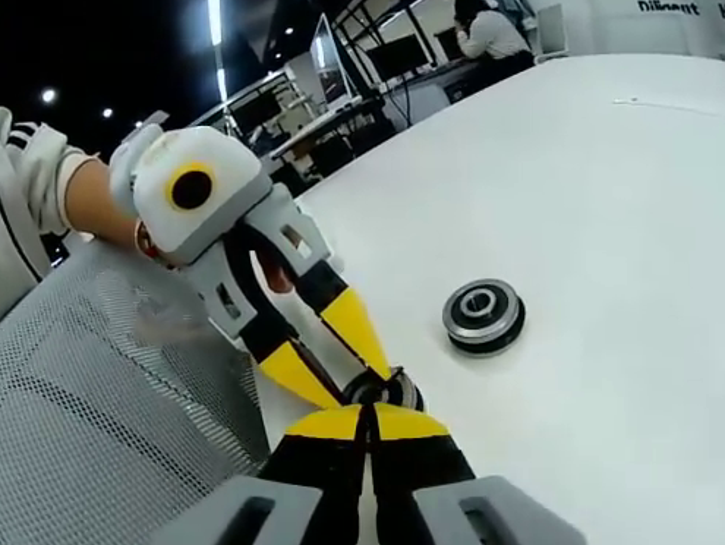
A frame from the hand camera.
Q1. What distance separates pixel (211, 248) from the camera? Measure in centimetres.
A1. 17.5

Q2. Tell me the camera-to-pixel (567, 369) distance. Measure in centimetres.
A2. 11.7

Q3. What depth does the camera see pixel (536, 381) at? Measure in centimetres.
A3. 12.2

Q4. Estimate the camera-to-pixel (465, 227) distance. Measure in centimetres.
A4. 24.9

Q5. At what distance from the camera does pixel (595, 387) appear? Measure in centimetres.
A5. 10.2

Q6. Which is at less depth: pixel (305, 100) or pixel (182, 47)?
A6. pixel (182, 47)

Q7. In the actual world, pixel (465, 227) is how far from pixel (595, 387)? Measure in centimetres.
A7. 17.3

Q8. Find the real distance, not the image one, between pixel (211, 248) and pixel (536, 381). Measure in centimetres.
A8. 19.3

